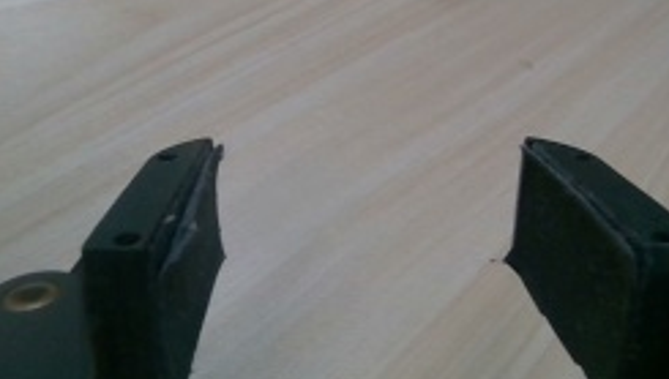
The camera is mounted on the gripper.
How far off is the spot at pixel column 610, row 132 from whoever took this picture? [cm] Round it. roughly 24 centimeters
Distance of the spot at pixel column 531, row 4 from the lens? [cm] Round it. roughly 27 centimeters
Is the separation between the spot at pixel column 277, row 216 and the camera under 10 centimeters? no
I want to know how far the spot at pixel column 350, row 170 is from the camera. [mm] roughly 189 millimeters
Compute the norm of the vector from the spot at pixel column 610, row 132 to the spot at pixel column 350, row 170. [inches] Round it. roughly 5 inches
